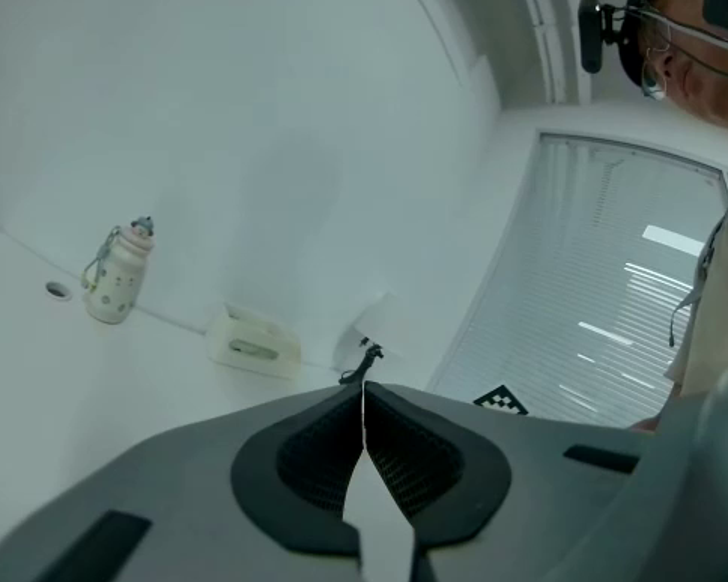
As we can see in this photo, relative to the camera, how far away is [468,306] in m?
0.895

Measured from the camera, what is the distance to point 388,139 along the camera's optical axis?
2.229ft

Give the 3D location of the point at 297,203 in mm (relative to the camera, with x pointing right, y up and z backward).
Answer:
(-177, 230, -567)

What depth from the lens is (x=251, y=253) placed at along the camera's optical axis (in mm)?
537

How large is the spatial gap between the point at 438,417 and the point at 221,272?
57.2 cm

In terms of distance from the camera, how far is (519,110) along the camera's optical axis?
0.994 metres

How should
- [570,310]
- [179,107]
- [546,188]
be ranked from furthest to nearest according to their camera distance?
[546,188] > [570,310] > [179,107]

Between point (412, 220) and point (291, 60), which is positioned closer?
point (291, 60)

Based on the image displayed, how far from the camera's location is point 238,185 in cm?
45.9

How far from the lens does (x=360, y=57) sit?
50.5 cm

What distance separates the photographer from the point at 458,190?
1029mm

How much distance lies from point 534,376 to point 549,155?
1.045 metres

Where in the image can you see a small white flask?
(116, 274)

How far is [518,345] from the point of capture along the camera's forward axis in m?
0.762

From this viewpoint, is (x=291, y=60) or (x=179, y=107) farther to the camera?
(x=291, y=60)

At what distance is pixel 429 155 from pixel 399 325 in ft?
2.279

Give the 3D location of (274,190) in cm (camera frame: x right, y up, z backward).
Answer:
(-22.4, 25.0, -51.6)

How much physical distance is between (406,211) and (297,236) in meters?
0.450
